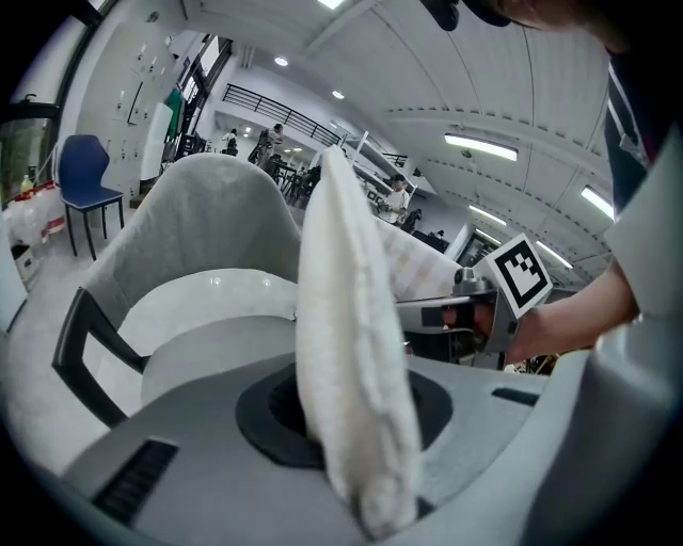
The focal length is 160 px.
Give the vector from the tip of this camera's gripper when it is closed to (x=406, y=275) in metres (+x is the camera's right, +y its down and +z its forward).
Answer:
(0.184, -0.037, 0.337)

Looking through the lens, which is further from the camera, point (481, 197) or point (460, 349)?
point (481, 197)

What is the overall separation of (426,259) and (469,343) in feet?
0.986

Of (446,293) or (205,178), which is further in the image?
(446,293)

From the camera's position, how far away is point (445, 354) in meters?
0.151

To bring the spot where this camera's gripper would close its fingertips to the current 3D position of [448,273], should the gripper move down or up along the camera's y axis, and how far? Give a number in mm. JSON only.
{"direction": "up", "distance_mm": 45}

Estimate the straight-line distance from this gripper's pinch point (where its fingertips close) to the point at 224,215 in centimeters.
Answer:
38.5

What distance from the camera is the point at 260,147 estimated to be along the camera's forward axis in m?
3.128

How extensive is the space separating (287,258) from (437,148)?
4423 millimetres

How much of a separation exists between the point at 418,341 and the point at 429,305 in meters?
0.057

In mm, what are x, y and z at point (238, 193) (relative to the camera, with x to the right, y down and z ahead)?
(-233, -177, 317)

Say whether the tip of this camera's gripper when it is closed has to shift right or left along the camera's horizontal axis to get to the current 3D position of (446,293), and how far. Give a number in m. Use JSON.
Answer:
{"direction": "right", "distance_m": 0.259}

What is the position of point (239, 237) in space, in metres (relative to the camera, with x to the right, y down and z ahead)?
(-0.247, -0.081, 0.359)

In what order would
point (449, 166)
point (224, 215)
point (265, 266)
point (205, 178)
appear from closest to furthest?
point (205, 178) → point (224, 215) → point (265, 266) → point (449, 166)

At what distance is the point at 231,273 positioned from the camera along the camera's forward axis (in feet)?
1.221

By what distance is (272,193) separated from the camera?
0.362 meters

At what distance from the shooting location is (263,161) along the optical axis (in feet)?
10.929

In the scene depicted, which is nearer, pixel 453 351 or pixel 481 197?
pixel 453 351

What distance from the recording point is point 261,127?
13.976 ft

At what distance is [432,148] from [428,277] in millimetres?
4380

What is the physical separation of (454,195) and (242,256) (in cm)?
669.5

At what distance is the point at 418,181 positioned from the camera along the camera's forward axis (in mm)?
5014

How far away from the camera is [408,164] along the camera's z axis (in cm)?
364.9

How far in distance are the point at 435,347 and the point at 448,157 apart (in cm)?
464.0

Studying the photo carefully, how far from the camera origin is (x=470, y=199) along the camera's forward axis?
14.133 ft

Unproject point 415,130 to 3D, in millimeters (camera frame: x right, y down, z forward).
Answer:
(1636, -3007, 2633)

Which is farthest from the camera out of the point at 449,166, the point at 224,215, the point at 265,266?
the point at 449,166
